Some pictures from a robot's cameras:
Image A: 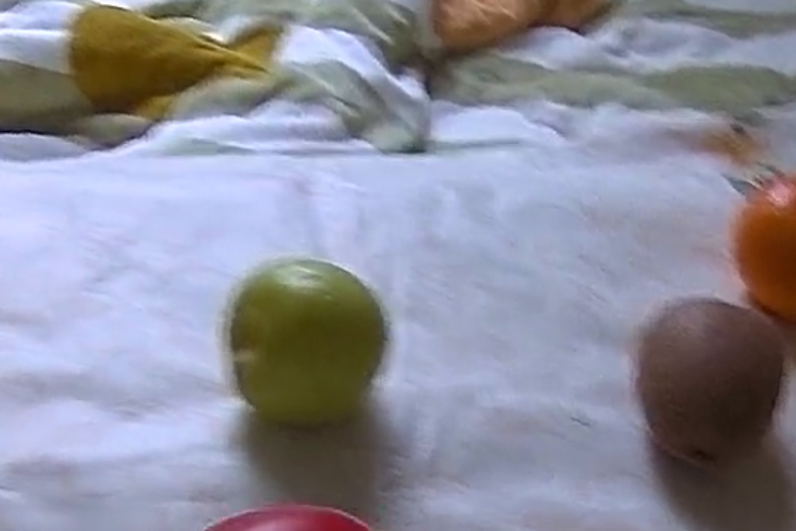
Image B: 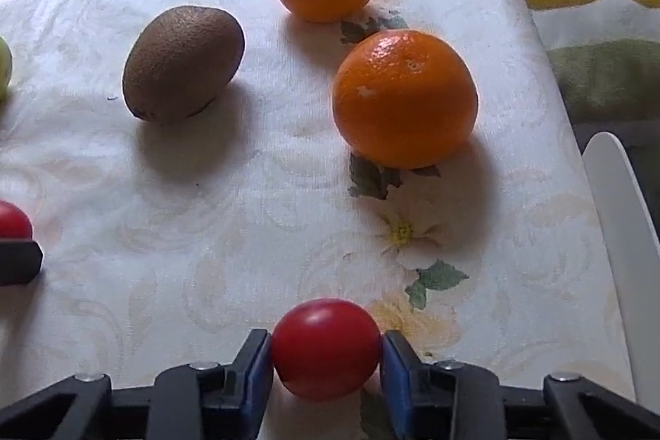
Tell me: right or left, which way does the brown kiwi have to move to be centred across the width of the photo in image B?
right

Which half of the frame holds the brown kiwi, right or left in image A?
right

